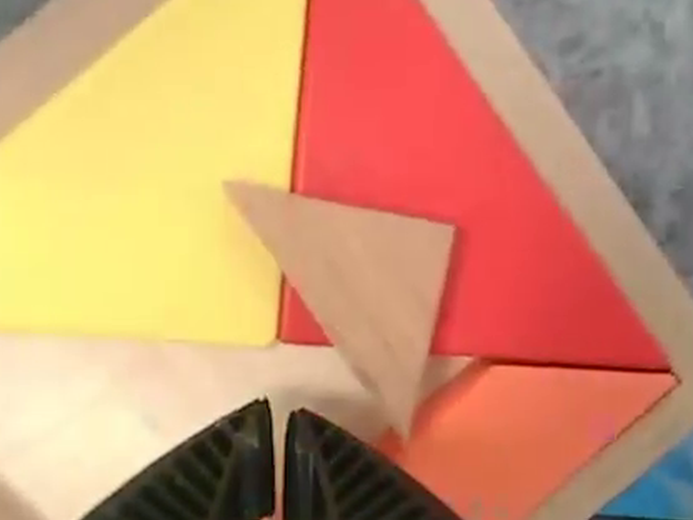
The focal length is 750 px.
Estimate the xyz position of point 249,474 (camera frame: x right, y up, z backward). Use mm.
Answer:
(-15, -32, -111)

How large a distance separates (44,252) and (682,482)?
0.394 feet

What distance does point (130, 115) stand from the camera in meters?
0.11

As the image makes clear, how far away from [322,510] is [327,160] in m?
0.05

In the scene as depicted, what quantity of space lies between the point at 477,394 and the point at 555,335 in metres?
0.02

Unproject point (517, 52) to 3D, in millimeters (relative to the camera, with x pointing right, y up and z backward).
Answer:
(27, 33, -124)

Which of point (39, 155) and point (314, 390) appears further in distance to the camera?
point (314, 390)

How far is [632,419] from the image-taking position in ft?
0.45

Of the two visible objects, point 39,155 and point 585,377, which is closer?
point 39,155

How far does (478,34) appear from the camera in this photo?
0.12 meters

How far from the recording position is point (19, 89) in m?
0.11

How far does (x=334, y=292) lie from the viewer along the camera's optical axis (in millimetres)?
120

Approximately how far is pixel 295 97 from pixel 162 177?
2.4 cm

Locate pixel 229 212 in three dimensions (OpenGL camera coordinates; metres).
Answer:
(-0.018, 0.007, -0.117)

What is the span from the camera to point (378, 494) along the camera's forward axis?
0.341 ft

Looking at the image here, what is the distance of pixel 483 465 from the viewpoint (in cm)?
13.2

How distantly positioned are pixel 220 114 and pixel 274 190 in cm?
1.4

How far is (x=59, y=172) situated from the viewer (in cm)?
11.2

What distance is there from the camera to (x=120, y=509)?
96mm

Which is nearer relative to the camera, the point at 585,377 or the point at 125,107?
the point at 125,107

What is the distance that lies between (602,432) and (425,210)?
5.2cm
